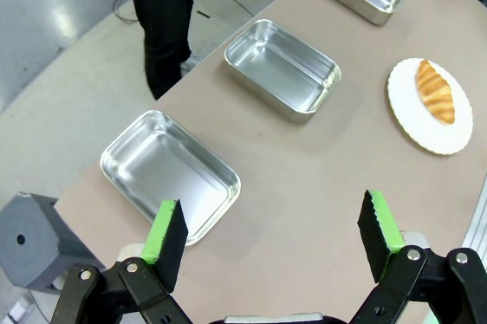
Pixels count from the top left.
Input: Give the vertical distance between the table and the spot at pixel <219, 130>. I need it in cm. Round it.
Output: Its height is 0 cm.
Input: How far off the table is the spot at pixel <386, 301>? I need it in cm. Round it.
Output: It's 39 cm up.
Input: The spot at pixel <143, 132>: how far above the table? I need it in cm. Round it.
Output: It's 3 cm up.
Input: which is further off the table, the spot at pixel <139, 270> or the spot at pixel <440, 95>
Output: It's the spot at pixel <139, 270>.
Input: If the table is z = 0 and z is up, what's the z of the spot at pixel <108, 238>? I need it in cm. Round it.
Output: It's 0 cm up.
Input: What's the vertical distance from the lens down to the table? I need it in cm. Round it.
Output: The camera is at 47 cm.
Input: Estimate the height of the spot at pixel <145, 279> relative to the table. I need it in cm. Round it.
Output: It's 37 cm up.
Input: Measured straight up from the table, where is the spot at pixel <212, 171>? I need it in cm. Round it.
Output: Its height is 2 cm.
